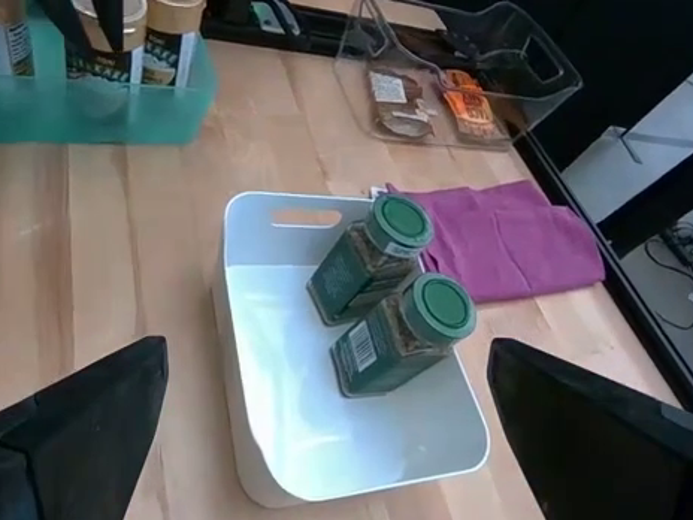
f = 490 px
Quick check: width of the lid located at 436,301? I need it in millimeters. Write numbers in words. forty-two millimetres
In three-dimensional space, how far apart are the white tray located at 327,447 and the lid located at 436,301? I need it in millimeters. Write numbers in words. one hundred twenty-seven millimetres
Work out whether the lid located at 436,301 or the white tray is the more distant one. the white tray
